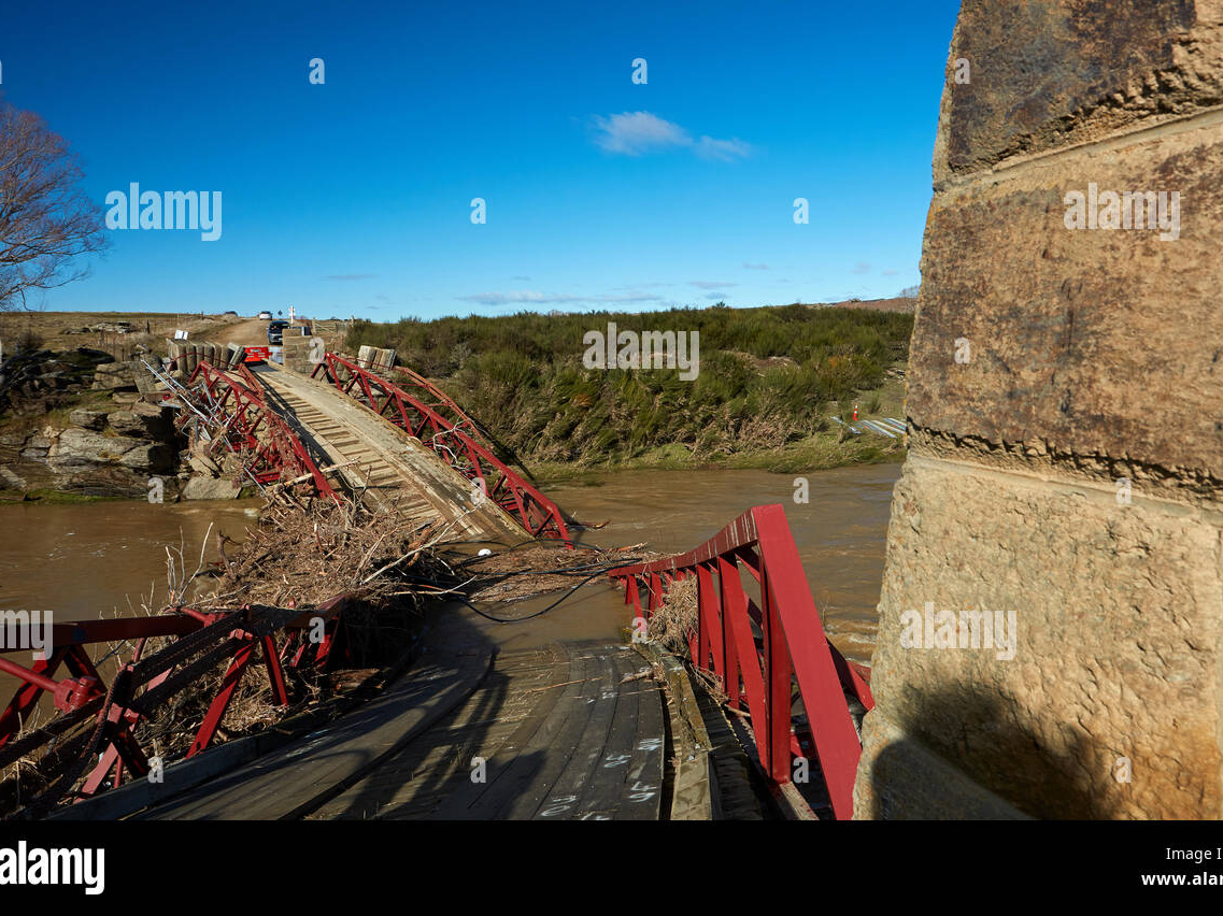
Operator: how about the wooden bridge deck at <471, 747>, is it farther than 9 ft from the camera
Answer yes or no.
Robot: yes
Operator: Tell me the distance between the camera and point <1051, 574>. I need it in feet. Just the number.
Robot: 6
Operator: How distant is point <1105, 444> from the wooden bridge deck at <471, 747>? I need it in feet. Just the number.
Robot: 13
Operator: Depth estimate for point <1168, 750>, please. I need it in feet. Just the number.
Robot: 5
Operator: Give me the range from the camera to point <1105, 444>. I need it in feet. Just the number.
Robot: 5
Operator: distance from camera to point <1218, 26>? I need it in feet. Just the number.
Robot: 5
